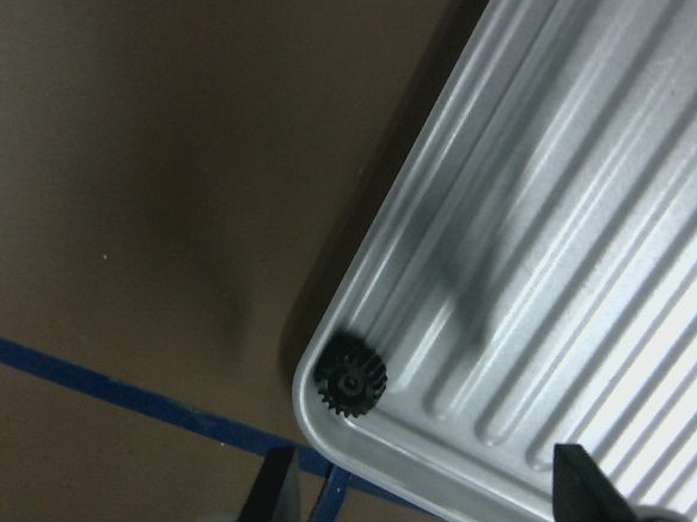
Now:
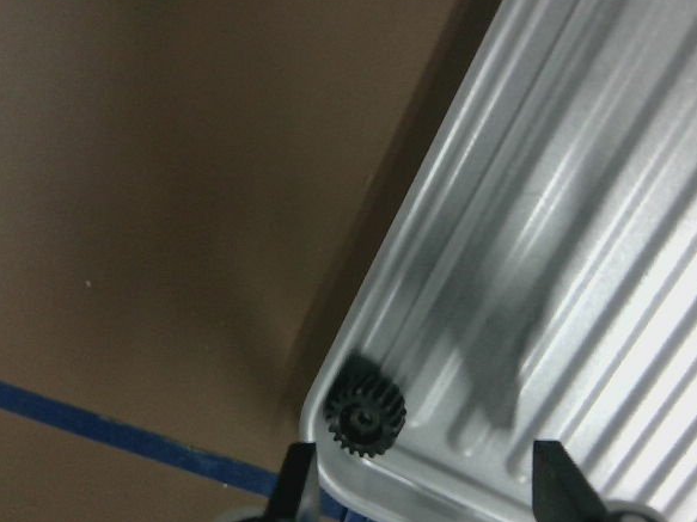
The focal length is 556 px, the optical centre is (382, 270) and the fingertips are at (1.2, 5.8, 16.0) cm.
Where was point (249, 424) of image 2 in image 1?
[246, 388]
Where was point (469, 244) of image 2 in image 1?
[446, 230]
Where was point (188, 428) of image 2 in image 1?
[190, 390]
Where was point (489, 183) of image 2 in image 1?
[466, 176]
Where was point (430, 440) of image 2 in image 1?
[408, 405]
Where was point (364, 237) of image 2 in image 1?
[354, 221]
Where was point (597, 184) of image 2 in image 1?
[558, 181]
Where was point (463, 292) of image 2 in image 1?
[440, 272]
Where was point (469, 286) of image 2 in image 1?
[445, 267]
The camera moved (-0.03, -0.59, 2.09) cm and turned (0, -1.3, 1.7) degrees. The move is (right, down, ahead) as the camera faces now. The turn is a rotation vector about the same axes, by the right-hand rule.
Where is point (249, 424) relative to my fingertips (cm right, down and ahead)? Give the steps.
In image 1: (246, 388)
Lens distortion: small
Corrected for the turn = (246, 388) rotated by (0, 1.3, -1.7) degrees = (263, 391)
Shift in y = 391 - 424 = -33 px
Pixels from centre = 391 - 270 = 121 px
Depth = (focal length * move down - pixels from centre * move ahead) / shift = (556 * (-0.59) - 121 * 2.09) / (-33) = (-328.04 - 252.89) / (-33) = -580.93 / (-33) = 17.6 cm
Right of the camera = (x - centre x) * depth / focal length = (249 - 382) * 17.6 / 556 = -4.2 cm
Down from the camera = (y - centre y) * depth / focal length = (424 - 270) * 17.6 / 556 = 4.9 cm
From the fingertips = (right, down, depth) - fingertips = (-4.2, 4.9, 17.6) - (1.2, 5.8, 16.0) = (-5.4, -0.9, 1.6) cm
Between the fingers? no
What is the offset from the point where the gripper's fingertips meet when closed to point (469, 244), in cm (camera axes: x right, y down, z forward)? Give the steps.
In image 1: (446, 230)
Lens distortion: small
Corrected for the turn = (446, 230) rotated by (0, 1.3, -1.7) degrees = (458, 228)
Shift in y = 228 - 244 = -16 px
Pixels from centre = 228 - 270 = -42 px
Depth = (focal length * move down - pixels from centre * move ahead) / shift = (556 * (-0.59) - (-42) * 2.09) / (-16) = (-328.04 - (-87.78)) / (-16) = -240.26 / (-16) = 15.0 cm
Right of the camera = (x - centre x) * depth / focal length = (469 - 382) * 15.0 / 556 = 2.3 cm
Down from the camera = (y - centre y) * depth / focal length = (244 - 270) * 15.0 / 556 = -0.7 cm
From the fingertips = (right, down, depth) - fingertips = (2.3, -0.7, 15.0) - (1.2, 5.8, 16.0) = (1.1, -6.5, -1.0) cm
Between the fingers? no
